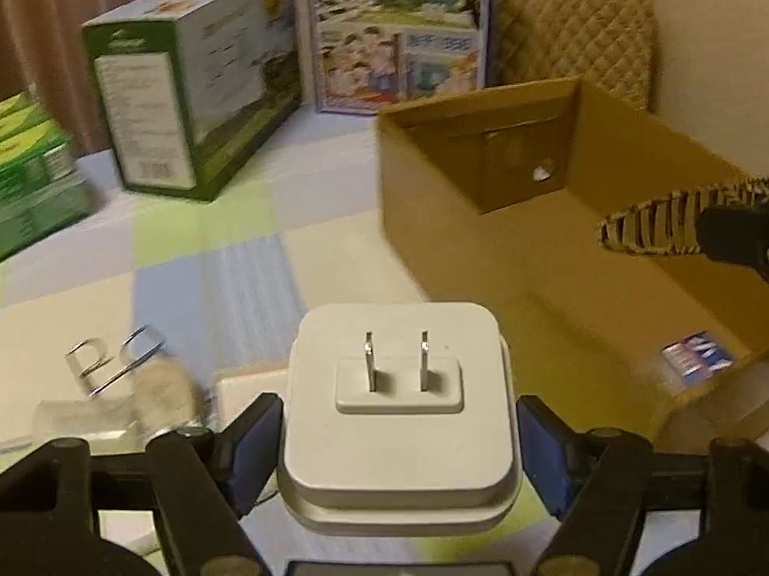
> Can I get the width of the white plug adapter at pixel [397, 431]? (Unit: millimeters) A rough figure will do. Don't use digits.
Fifty-four millimetres
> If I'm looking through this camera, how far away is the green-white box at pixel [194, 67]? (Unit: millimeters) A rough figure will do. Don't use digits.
Five hundred fourteen millimetres
